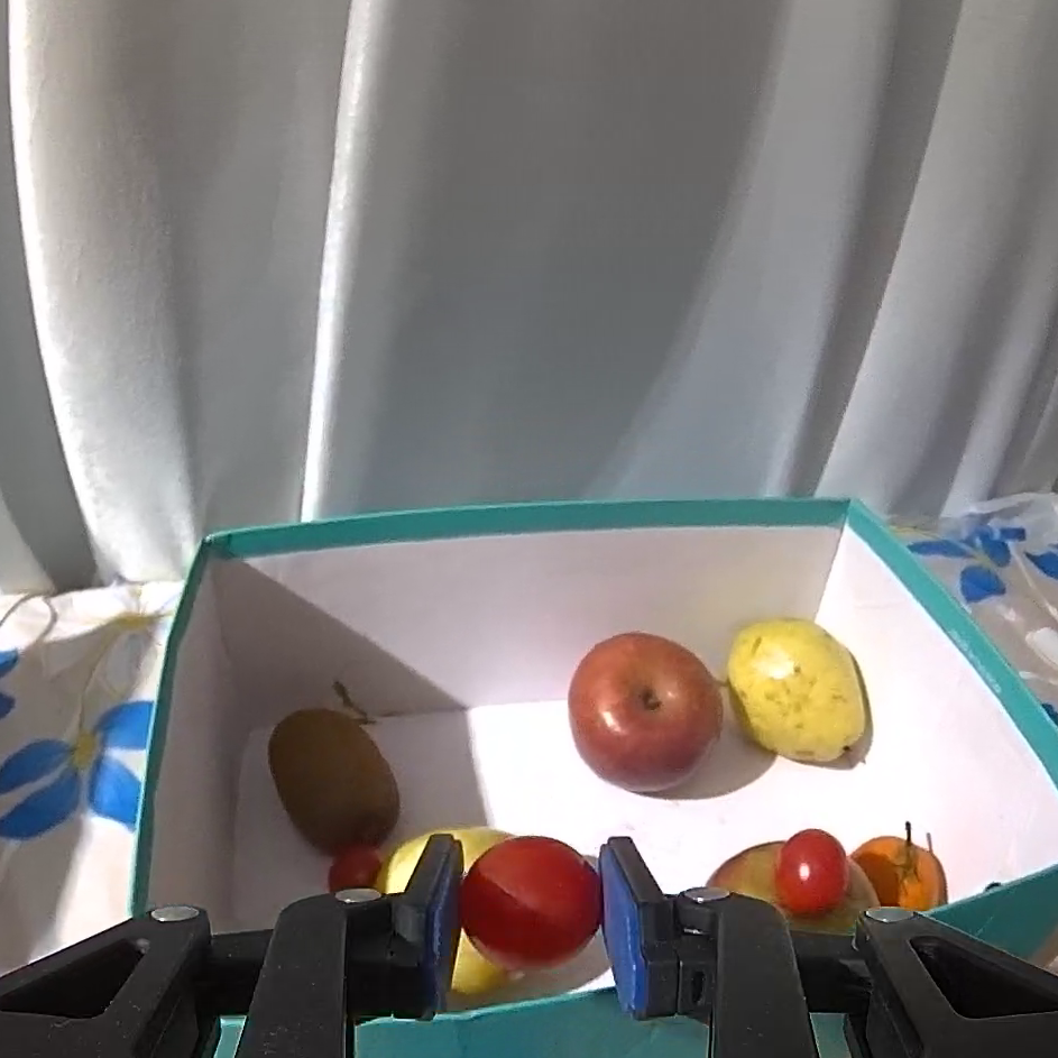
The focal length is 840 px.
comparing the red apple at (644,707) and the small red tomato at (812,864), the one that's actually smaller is the small red tomato.
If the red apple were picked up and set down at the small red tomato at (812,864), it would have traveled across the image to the right.
